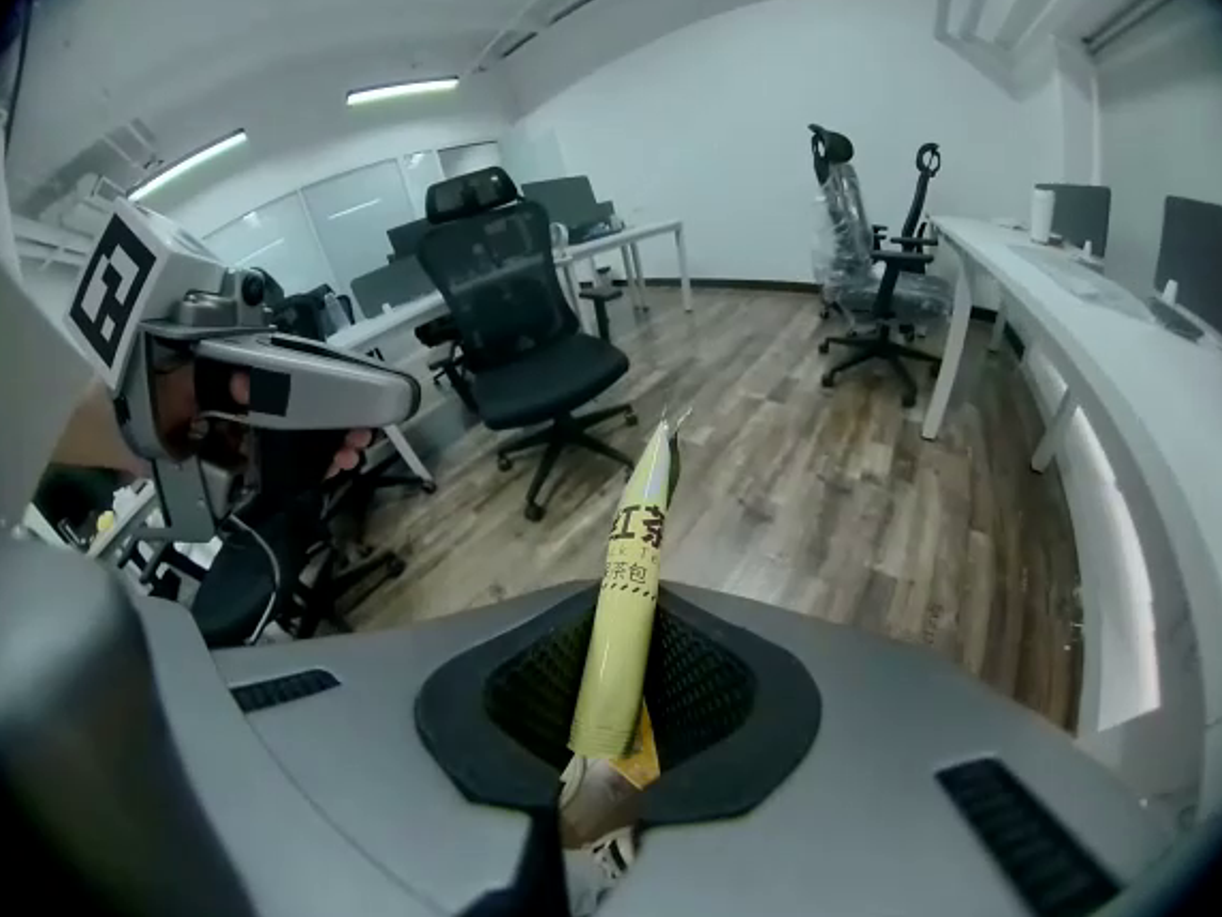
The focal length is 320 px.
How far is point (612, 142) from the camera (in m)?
2.722
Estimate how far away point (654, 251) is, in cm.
328.6
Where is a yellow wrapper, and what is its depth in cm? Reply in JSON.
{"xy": [618, 650], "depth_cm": 7.4}
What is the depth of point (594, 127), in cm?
271.2
